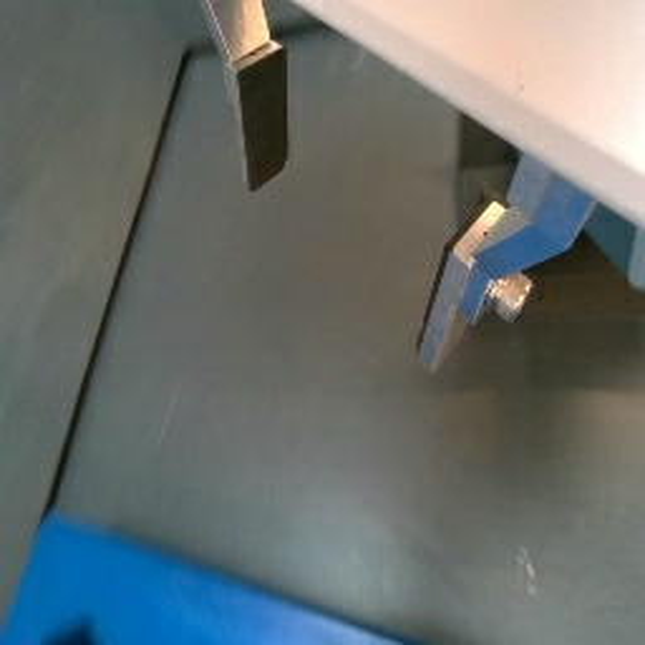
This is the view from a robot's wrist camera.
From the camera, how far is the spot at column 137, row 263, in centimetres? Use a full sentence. The camera is separated from the spot at column 137, row 263 by 30.9 cm.
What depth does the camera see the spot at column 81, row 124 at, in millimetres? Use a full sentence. Relative to the camera, the spot at column 81, row 124 sits at a depth of 311 mm.
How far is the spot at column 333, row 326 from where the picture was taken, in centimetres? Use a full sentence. The spot at column 333, row 326 is at a depth of 24.8 cm.
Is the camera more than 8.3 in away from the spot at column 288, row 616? no
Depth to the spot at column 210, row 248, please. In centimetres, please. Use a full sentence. The spot at column 210, row 248 has a depth from the camera of 29.7 cm.
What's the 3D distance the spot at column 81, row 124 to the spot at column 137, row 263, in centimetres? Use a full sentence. The distance from the spot at column 81, row 124 to the spot at column 137, row 263 is 9.5 cm.
